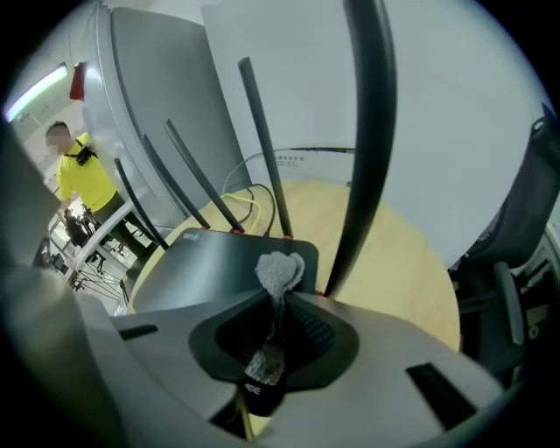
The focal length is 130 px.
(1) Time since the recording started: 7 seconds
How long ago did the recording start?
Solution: 7 seconds ago
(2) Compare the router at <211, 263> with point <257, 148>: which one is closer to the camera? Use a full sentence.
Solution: Out of the router at <211, 263> and point <257, 148>, closest to the camera is the router at <211, 263>.
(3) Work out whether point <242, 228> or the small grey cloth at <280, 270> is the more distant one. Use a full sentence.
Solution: Depth comparison of point <242, 228> and the small grey cloth at <280, 270>: the farther is point <242, 228>.
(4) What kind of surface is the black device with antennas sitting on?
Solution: A light wood-coloured, rounded table
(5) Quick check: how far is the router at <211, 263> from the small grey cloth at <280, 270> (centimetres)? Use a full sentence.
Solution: The 3D distance between the router at <211, 263> and the small grey cloth at <280, 270> comes to 10.6cm.
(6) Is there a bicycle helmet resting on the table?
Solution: No, there isn't
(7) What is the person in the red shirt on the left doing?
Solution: The shirt is yellow; they're standing
